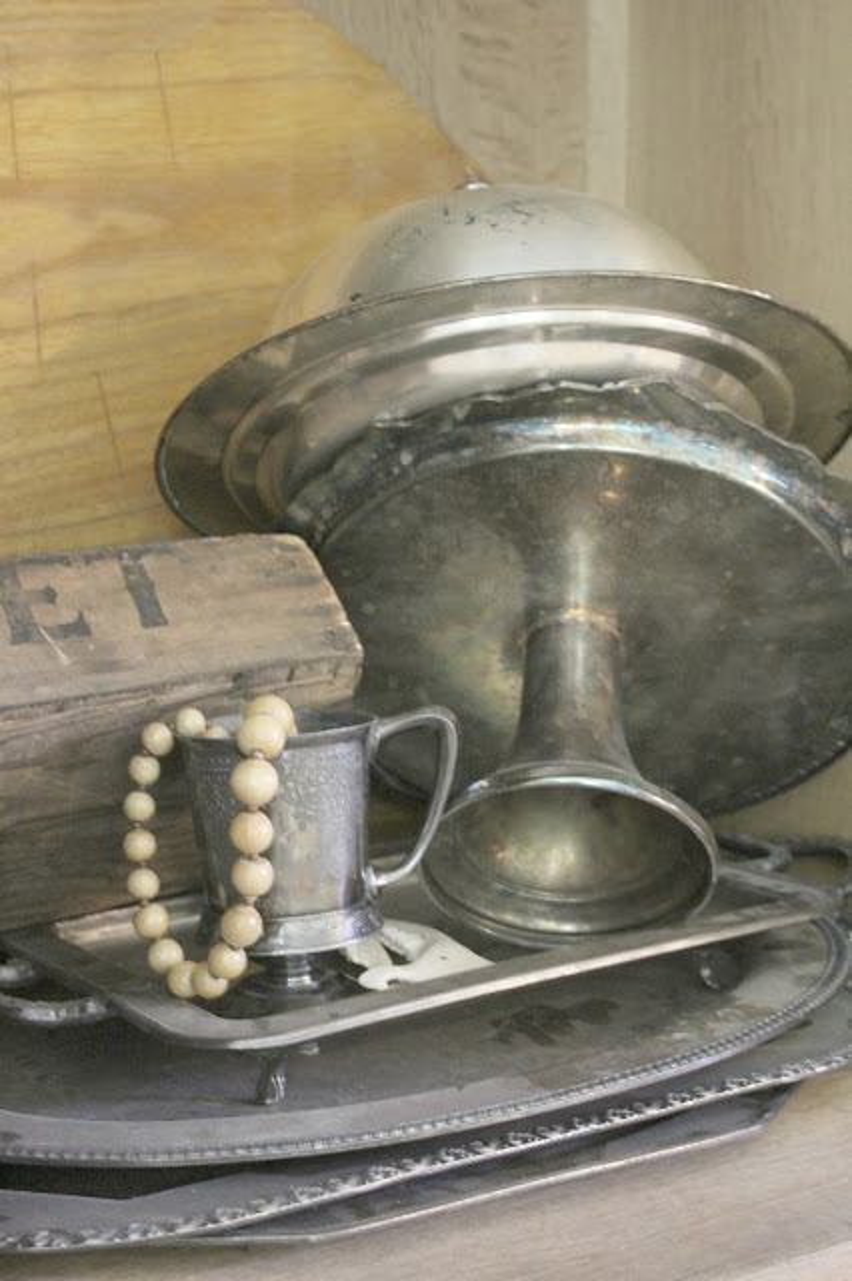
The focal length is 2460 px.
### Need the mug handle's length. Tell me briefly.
Roughly 7.5 centimetres.

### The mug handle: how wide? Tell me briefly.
It measures about 3.6 centimetres.

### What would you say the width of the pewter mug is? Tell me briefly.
Just about 13.0 centimetres.

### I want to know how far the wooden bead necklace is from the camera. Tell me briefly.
That's 97.2 centimetres.

